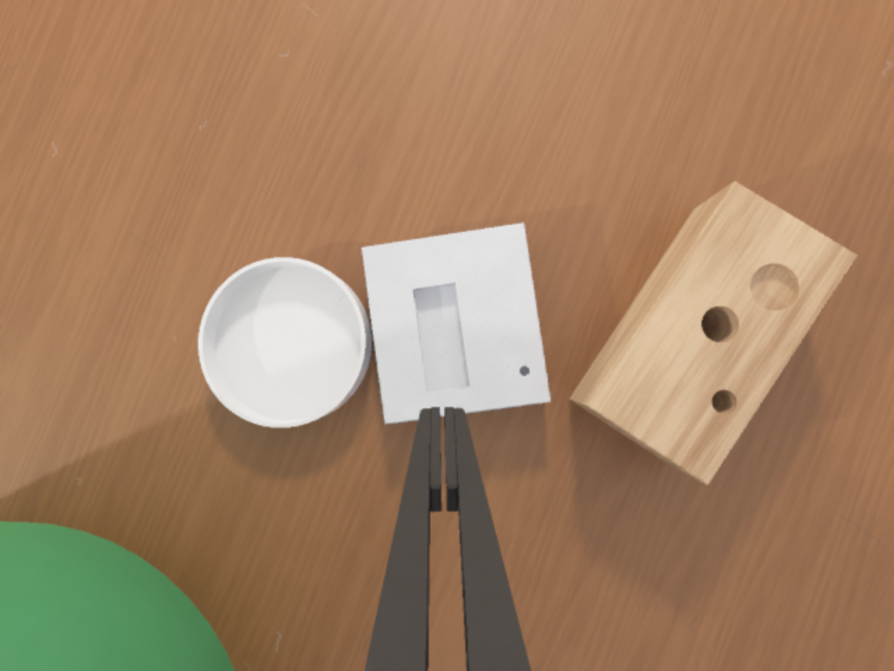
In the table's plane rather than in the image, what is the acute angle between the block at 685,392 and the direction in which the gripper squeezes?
55 deg
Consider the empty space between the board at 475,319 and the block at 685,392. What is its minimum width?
1.0 centimeters
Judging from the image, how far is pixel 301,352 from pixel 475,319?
7.9 centimeters
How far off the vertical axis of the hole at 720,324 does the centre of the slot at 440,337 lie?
10.2 centimeters
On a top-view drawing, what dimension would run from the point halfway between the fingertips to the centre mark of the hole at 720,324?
9.9 centimeters
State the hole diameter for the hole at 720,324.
1.3 centimeters
